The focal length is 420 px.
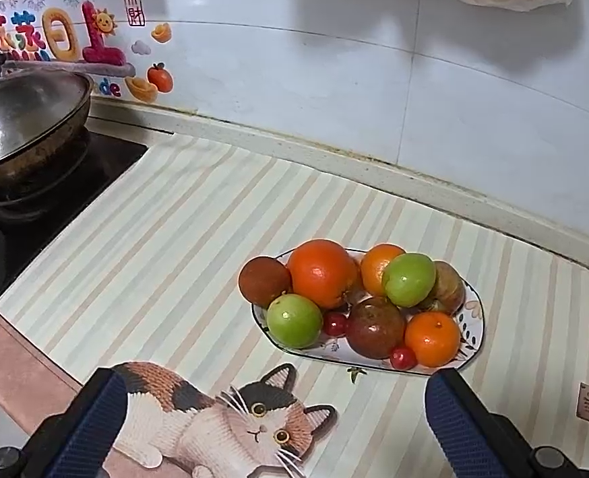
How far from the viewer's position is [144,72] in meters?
0.69

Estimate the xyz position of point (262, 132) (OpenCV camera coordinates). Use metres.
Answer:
(-0.052, -0.177, 0.672)

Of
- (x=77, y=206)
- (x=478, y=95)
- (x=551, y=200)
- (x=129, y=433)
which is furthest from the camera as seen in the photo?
(x=77, y=206)

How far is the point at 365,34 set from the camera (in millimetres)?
479

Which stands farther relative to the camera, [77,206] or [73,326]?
[77,206]

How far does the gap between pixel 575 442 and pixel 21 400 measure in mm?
661

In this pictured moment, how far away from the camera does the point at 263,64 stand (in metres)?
0.58

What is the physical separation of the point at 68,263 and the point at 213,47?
0.40 m

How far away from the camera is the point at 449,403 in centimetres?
10.0

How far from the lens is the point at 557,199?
1.645 ft

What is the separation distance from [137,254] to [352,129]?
36.1 cm

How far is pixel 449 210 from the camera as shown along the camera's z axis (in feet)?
1.96

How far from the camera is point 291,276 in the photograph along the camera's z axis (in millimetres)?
451

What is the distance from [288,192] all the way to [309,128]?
10.7 centimetres

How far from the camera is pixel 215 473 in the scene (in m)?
0.36

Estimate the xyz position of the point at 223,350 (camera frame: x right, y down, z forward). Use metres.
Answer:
(-0.080, 0.127, 0.454)

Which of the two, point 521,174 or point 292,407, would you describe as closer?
point 292,407

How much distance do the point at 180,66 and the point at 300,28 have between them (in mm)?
243

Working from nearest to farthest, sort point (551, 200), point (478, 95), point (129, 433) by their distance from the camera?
point (129, 433)
point (478, 95)
point (551, 200)

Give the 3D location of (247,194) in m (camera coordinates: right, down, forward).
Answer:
(-0.072, -0.069, 0.630)

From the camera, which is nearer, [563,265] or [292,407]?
[292,407]

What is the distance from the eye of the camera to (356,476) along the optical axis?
35.4 centimetres

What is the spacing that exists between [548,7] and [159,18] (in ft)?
1.87
